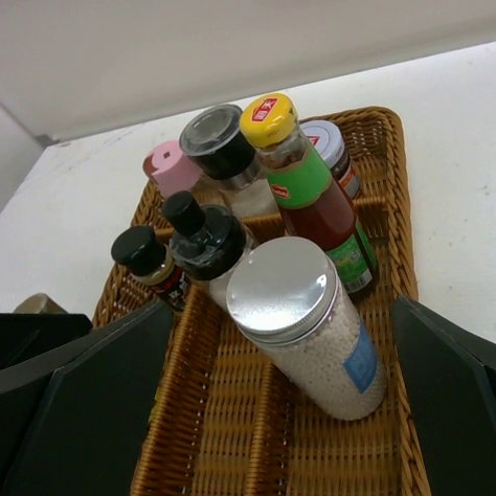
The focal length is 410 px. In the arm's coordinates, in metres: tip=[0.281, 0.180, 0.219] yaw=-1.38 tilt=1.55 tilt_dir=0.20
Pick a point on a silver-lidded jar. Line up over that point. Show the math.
Silver-lidded jar: pixel (282, 290)
Spot straight below the gripper: (386, 440)
Gap right in the picture ≈ -0.016 m
Gap up in the picture ≈ 0.037 m
Picture right, in the arm's axes = (cos(yaw), sin(yaw)) = (cos(-1.38), sin(-1.38)) = (0.190, -0.982)
Picture up, in the arm's axes = (-sin(yaw), cos(yaw)) = (0.982, 0.190)
Move = gap right · picture right + gap up · picture up = -0.016 · (0.190, -0.982) + 0.037 · (0.982, 0.190) = (0.033, 0.023) m
Goal = tip + move = (0.281, 0.180) + (0.033, 0.023) = (0.314, 0.203) m
Length of the move = √(0.033² + 0.023²) = 0.040 m
Lined up already (within 0.02 m)? 0.040 ≥ 0.02, so no
